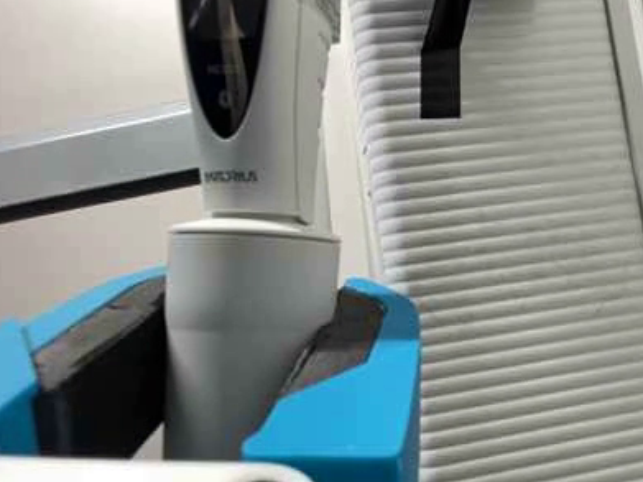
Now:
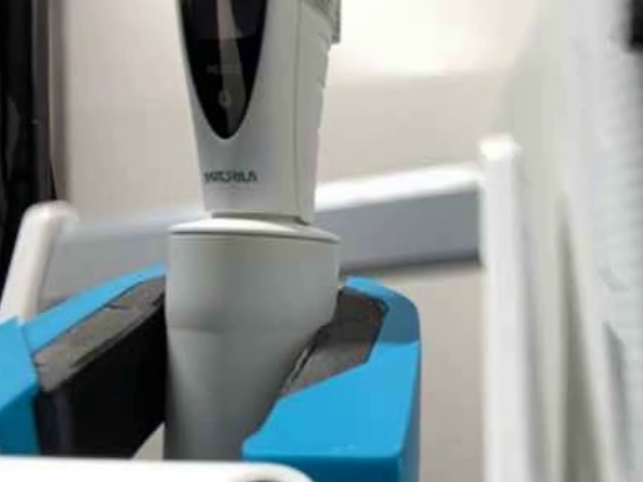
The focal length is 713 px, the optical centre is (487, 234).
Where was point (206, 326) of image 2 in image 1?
moved
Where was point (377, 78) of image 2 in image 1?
hidden
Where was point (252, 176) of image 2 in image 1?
moved
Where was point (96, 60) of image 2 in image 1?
out of view
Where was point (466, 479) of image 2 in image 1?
hidden
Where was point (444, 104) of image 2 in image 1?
hidden
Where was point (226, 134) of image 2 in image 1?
on the gripper
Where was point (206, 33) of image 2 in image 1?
on the gripper
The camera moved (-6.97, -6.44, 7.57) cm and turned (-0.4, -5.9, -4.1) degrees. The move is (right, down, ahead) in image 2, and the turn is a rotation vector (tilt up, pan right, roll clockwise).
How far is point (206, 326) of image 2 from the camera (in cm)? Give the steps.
Same point in image 1: it moved, so can't triangulate
Estimated depth ≈ 10.6 cm
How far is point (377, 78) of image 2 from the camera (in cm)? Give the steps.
Same point in image 1: hidden, so can't triangulate
Estimated depth ≈ 114.8 cm
